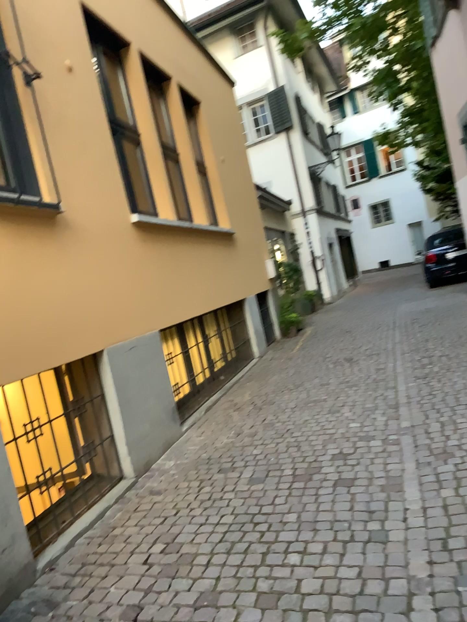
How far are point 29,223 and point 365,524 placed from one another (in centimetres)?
269

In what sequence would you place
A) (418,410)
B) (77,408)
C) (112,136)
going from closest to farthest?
(77,408) → (418,410) → (112,136)

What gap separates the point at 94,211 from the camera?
4246 millimetres

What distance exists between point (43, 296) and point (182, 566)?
1837 millimetres

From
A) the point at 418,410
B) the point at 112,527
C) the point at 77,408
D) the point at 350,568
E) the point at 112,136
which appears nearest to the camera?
the point at 350,568

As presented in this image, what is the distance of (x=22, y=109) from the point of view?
11.7 feet

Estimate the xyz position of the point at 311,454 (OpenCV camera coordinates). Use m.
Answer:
(0.57, 1.09, 3.76)

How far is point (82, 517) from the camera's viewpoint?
3.33 m

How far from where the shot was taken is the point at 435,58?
6.84 feet

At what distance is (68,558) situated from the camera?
2.92m

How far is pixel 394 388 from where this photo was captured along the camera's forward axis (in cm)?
490

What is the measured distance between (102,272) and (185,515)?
198 centimetres

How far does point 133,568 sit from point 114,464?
135 centimetres

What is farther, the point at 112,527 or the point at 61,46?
the point at 61,46

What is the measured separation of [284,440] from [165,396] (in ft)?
4.14

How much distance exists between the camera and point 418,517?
2.63m

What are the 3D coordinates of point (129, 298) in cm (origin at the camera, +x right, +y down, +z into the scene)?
(-90, -5, 451)

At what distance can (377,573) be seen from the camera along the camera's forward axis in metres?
2.26

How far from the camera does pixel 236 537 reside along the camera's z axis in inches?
109

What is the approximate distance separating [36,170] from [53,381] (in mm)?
1481

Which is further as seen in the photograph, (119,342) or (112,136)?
(112,136)

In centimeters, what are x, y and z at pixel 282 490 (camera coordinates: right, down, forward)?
(31, 116, 324)

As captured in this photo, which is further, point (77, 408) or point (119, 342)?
point (119, 342)
